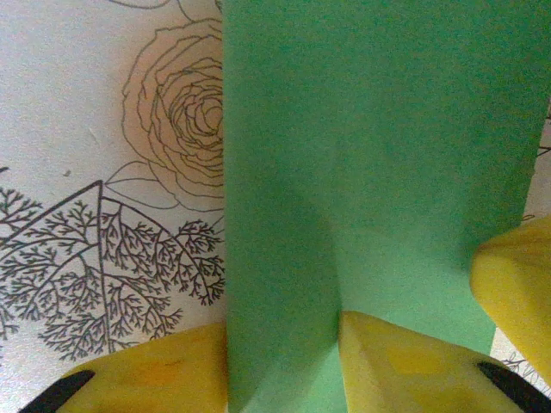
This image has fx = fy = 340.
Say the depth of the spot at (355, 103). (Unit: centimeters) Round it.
approx. 8 centimeters
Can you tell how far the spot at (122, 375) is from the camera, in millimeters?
approx. 64 millimeters
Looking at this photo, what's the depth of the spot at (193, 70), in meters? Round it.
approx. 0.07 meters
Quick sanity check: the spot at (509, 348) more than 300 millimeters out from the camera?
no
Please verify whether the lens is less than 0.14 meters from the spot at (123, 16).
yes
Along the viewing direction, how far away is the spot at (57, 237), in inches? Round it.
approx. 3 inches
